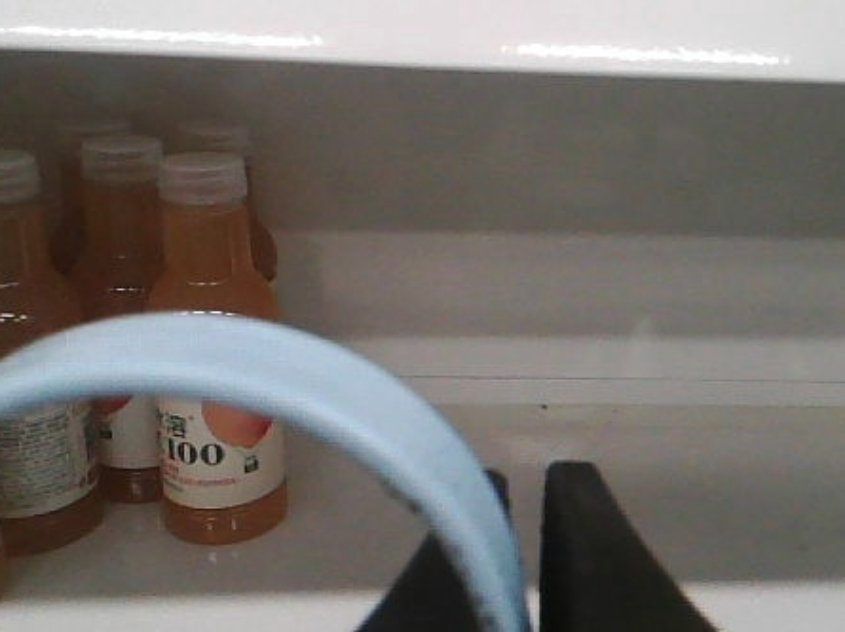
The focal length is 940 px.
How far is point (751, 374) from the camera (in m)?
0.672
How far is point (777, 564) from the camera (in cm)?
49.8
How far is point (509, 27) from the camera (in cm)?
24.1
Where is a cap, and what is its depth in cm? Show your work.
Position in the image: (198, 179)
Edge pixels: (203, 152), (203, 204)
Span in pixels = 204 − 152 = 52 px
Physical span ≈ 2.5 cm
Depth = focal length × physical span ÷ span in pixels = 940 × 2.5 ÷ 52 = 45.2 cm
